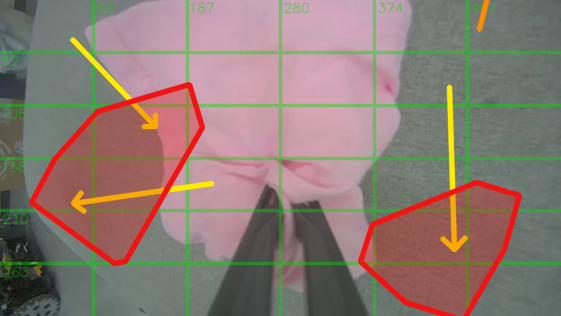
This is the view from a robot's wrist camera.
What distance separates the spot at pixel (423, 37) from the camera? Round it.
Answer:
About 12 cm from the camera.
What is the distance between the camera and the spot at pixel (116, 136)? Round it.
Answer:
Its depth is about 21 cm.
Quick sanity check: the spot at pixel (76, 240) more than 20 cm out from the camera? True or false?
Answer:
True
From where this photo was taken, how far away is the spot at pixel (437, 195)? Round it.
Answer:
Somewhere near 12 cm.
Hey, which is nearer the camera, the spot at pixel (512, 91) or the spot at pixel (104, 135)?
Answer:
It looks like the spot at pixel (512, 91) is nearer.
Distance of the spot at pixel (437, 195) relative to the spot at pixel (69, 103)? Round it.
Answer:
Best guess: 37 cm.
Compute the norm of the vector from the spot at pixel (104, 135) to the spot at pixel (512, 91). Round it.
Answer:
Best guess: 32 cm.
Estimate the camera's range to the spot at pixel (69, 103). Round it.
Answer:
About 25 cm.
